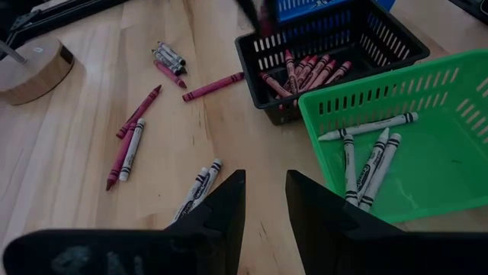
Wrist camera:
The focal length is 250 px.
(1) Would panning the wrist camera slightly left bring the pinkish-red crayon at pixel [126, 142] nearer the image centre?
Solution: yes
(2) Which way should the wrist camera pan, right or left, to push the pinkish-red crayon out of the image soonest?
Solution: right
